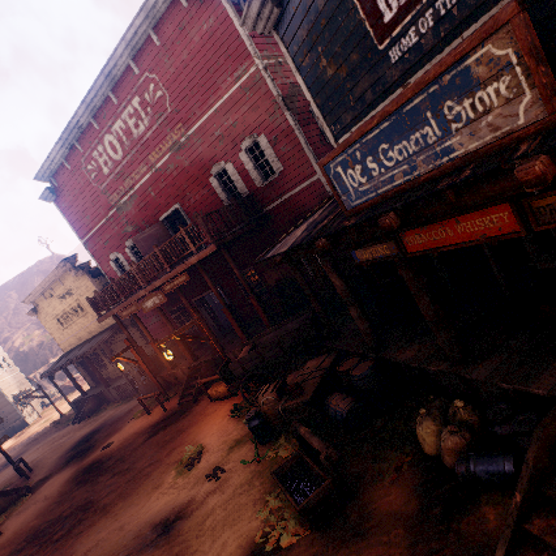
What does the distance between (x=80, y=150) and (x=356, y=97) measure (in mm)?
17639

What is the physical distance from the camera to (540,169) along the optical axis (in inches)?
110

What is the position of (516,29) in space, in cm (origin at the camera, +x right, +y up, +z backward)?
(166, 172, -281)

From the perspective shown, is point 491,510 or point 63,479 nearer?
point 491,510

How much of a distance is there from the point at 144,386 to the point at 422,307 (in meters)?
20.1

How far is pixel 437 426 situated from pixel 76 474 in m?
16.1

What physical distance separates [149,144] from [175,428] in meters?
11.7

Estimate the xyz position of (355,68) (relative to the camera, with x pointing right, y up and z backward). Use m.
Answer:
(1.39, 3.63, -7.37)

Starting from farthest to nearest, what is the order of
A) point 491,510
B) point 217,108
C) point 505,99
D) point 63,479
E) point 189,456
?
1. point 63,479
2. point 217,108
3. point 189,456
4. point 491,510
5. point 505,99

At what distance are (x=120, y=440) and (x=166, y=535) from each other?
10.3 meters

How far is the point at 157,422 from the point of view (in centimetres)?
1739

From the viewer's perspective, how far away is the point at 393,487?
6006 mm

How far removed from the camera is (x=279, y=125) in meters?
14.7

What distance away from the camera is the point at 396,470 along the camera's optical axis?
20.8 feet

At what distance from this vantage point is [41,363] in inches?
2538

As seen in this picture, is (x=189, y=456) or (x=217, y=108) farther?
(x=217, y=108)

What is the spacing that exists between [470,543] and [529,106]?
4.62 meters

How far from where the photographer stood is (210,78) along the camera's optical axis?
15.6 m

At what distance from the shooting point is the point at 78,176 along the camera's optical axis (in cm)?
2263

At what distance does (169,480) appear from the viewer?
36.8ft

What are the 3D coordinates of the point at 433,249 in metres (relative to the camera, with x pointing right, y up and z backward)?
(1.89, 0.33, -4.87)

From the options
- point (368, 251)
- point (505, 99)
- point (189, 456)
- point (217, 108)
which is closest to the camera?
point (505, 99)

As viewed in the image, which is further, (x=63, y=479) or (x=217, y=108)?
(x=63, y=479)
